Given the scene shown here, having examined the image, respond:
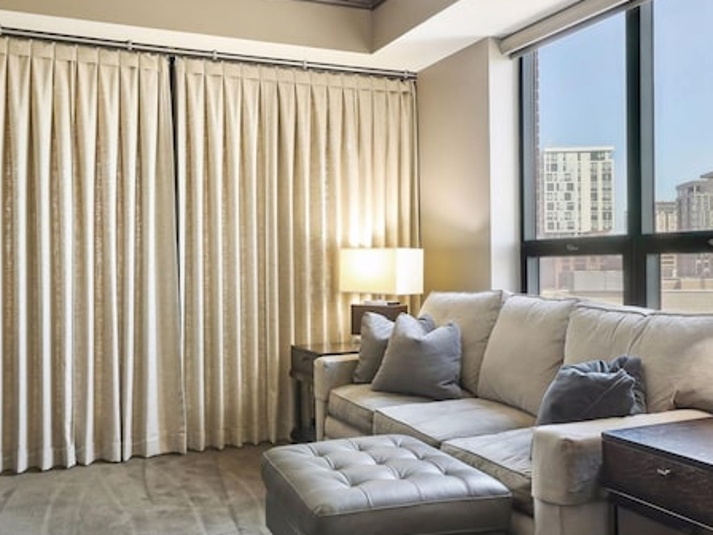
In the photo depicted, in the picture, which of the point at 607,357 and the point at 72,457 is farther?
the point at 72,457

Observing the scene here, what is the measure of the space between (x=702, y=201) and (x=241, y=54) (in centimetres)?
276

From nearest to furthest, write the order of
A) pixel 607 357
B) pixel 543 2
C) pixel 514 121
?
1. pixel 607 357
2. pixel 543 2
3. pixel 514 121

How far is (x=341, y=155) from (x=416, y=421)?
2.26 m

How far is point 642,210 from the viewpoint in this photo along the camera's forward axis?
11.3ft

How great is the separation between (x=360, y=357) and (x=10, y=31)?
8.43ft

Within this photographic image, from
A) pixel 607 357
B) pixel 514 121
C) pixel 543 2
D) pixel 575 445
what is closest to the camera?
pixel 575 445

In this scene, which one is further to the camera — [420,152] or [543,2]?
[420,152]

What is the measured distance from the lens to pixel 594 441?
7.18 ft

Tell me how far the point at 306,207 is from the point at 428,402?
5.71 ft

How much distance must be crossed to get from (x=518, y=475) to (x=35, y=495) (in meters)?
2.45

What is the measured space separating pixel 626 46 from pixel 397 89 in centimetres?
181

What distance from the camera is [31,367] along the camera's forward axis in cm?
406

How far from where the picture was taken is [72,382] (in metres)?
4.11

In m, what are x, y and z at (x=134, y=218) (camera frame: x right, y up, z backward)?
(-1.28, 0.28, -4.27)

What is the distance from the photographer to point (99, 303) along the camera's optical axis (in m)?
4.20

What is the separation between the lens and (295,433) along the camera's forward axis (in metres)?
4.61

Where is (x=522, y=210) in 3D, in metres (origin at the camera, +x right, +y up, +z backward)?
(0.97, 0.33, -4.29)

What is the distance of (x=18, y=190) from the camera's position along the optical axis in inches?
157

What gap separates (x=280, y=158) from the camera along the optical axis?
15.4 feet

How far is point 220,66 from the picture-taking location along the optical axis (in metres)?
4.48

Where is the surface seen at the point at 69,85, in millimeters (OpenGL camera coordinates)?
(-1594, 1011, -4106)
